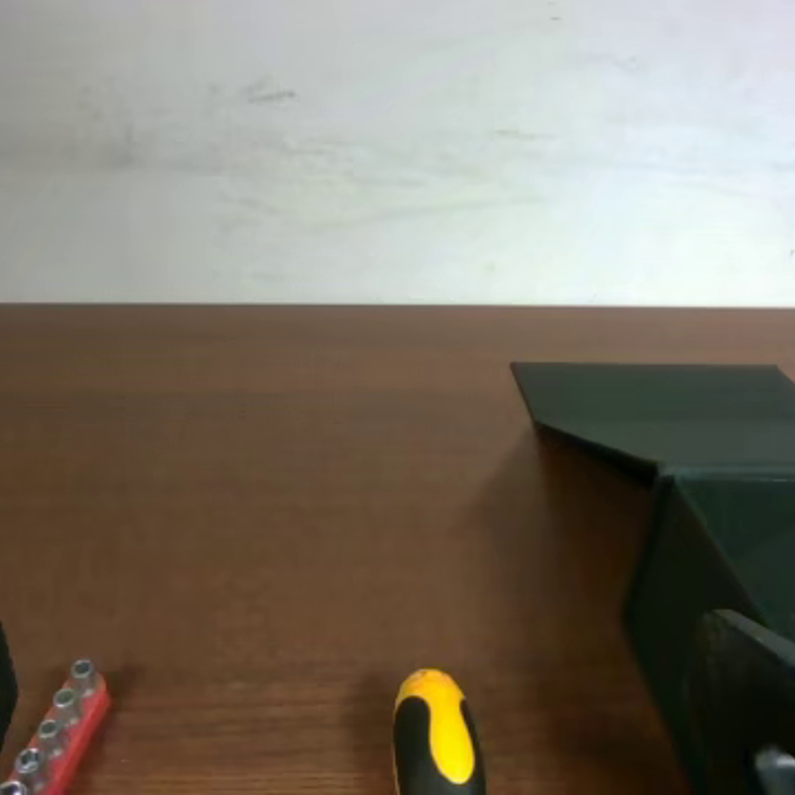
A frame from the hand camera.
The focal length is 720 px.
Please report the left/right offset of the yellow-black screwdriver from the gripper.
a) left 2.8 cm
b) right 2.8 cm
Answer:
b)
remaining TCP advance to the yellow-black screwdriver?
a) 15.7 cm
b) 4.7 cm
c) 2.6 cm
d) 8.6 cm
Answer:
d)
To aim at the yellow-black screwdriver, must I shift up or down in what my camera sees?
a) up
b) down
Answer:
b)
